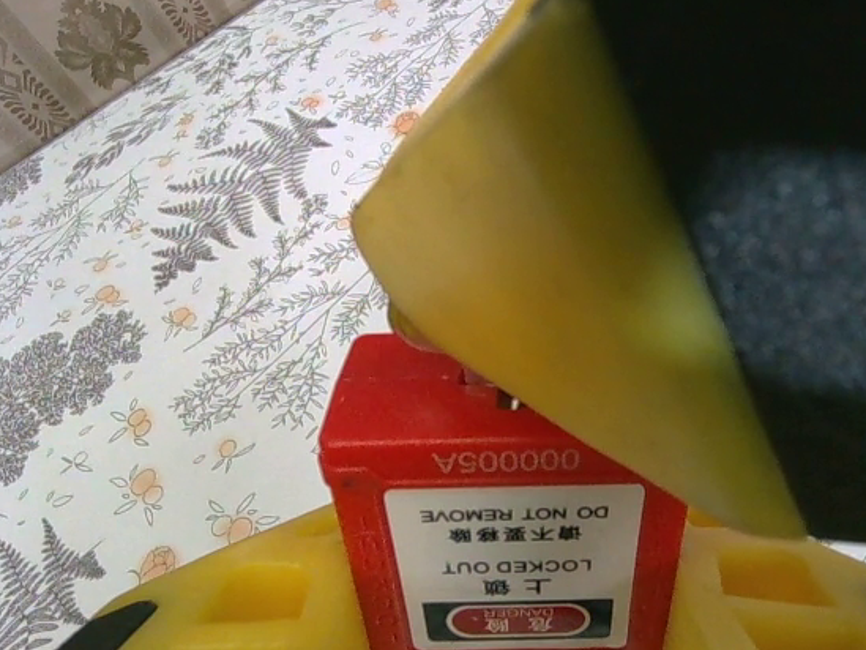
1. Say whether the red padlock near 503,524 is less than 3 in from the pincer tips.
yes
